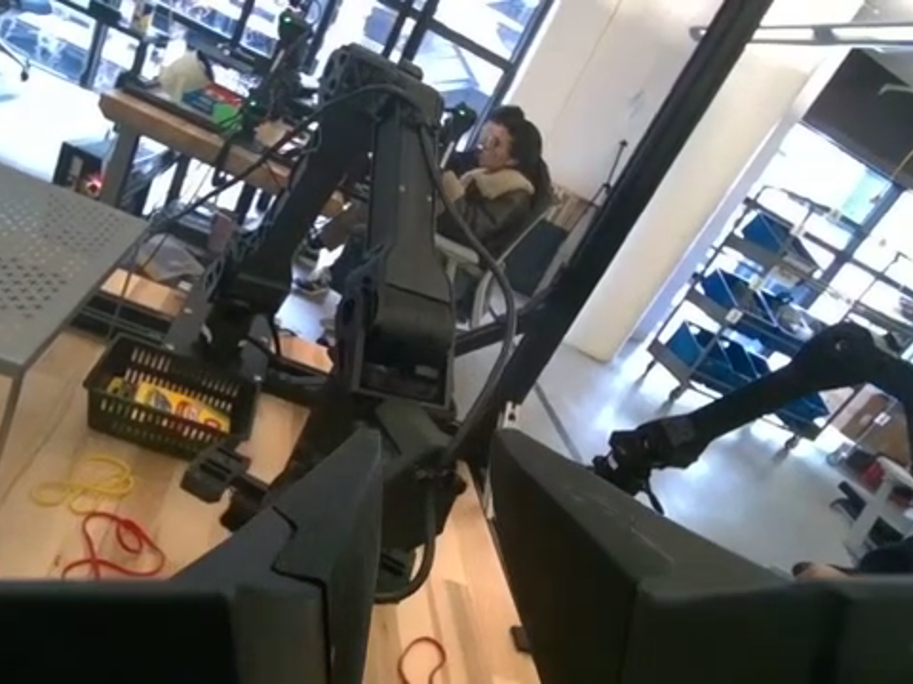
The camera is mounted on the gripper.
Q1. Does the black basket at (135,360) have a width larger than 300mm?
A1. no

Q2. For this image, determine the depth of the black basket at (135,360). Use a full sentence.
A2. The camera sees the black basket at (135,360) at a depth of 0.645m.

